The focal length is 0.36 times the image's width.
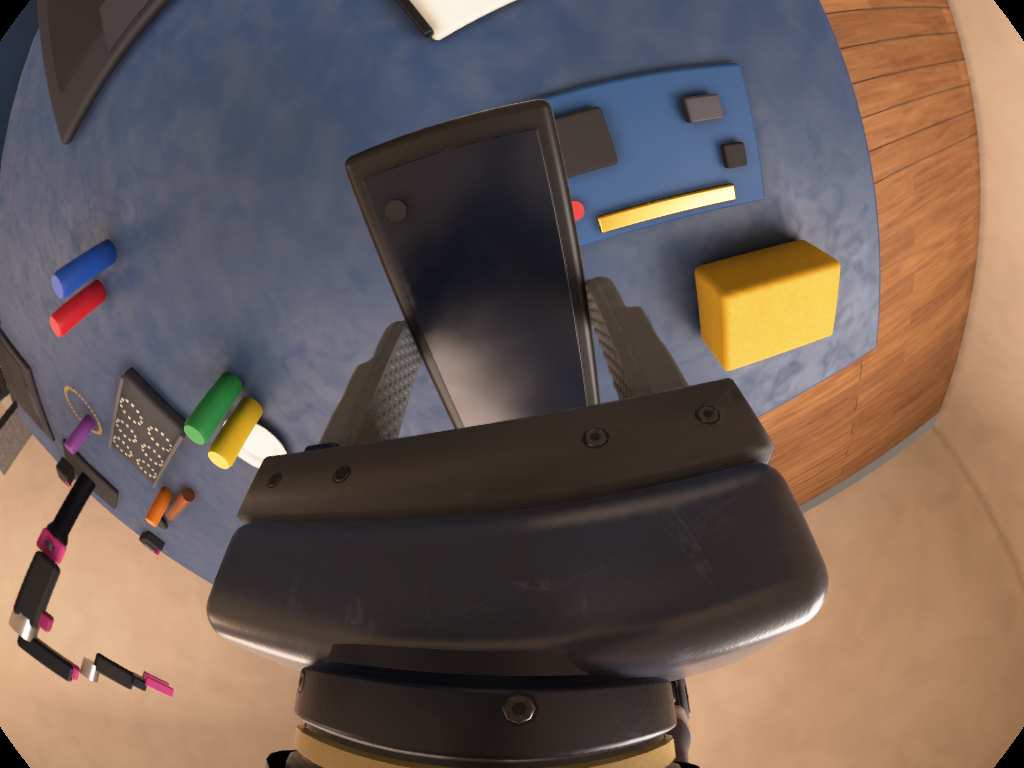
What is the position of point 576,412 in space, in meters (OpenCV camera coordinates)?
(0.012, 0.005, 0.068)

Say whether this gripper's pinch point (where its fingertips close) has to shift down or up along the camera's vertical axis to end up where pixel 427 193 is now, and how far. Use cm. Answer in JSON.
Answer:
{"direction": "up", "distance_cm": 3.7}

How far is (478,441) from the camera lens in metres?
0.068

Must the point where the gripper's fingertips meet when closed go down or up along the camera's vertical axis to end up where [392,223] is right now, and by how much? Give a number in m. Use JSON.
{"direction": "up", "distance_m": 0.029}

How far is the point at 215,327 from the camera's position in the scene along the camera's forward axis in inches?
12.45

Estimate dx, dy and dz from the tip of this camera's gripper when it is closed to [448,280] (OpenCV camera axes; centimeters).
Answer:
(-1.8, -1.1, -2.1)

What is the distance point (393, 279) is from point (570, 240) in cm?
6.8

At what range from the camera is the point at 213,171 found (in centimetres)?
21.5

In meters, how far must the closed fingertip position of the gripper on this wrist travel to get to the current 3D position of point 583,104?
0.182

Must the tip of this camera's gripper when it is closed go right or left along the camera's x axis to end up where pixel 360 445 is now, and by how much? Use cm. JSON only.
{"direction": "left", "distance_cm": 2.7}

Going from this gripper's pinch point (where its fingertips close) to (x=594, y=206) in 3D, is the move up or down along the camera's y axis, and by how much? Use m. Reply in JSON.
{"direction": "up", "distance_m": 0.106}

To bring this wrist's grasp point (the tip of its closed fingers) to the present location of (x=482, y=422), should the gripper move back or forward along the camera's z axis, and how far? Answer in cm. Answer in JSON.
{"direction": "forward", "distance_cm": 2.5}

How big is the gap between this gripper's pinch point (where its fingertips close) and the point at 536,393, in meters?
0.038

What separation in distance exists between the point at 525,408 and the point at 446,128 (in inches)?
4.84

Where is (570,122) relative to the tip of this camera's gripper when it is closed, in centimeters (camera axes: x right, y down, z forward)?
(4.5, -14.8, 5.1)

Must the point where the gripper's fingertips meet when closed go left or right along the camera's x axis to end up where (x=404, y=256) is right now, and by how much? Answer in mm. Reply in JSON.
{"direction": "left", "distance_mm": 34}

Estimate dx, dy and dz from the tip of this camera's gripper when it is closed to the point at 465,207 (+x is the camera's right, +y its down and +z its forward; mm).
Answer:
(-10, -33, -38)

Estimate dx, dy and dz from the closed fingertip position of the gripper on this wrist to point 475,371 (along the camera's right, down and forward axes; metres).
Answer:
(-0.010, 0.022, 0.006)

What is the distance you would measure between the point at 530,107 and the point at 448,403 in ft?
0.426

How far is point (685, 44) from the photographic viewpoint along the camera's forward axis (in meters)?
0.170
